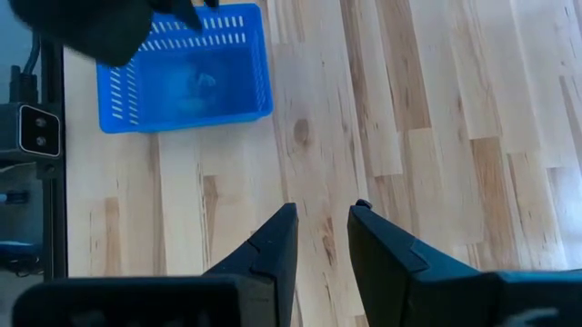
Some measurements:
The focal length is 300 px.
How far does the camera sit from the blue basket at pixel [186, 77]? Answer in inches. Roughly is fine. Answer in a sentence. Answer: Measured from the camera, the blue basket at pixel [186, 77] is 13 inches away.
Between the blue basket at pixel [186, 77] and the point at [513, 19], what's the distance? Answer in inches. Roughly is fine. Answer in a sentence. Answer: The distance separating the blue basket at pixel [186, 77] and the point at [513, 19] is roughly 16 inches.
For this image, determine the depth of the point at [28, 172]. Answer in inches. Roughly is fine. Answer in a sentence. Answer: The distance from the camera to the point at [28, 172] comes out to 12 inches.
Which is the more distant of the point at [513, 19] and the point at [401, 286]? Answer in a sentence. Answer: For the point at [513, 19] versus the point at [401, 286], the deeper object is the point at [513, 19].
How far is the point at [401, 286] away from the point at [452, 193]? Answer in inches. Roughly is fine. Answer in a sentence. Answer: The actual distance between the point at [401, 286] and the point at [452, 193] is close to 12 inches.
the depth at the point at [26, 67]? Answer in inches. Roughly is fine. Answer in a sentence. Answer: The point at [26, 67] lies at roughly 11 inches from the camera.
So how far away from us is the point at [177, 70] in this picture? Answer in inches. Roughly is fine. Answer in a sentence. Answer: The picture puts the point at [177, 70] at a depth of 13 inches.
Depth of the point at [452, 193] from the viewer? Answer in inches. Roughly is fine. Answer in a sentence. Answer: Relative to the camera, the point at [452, 193] sits at a depth of 13 inches.
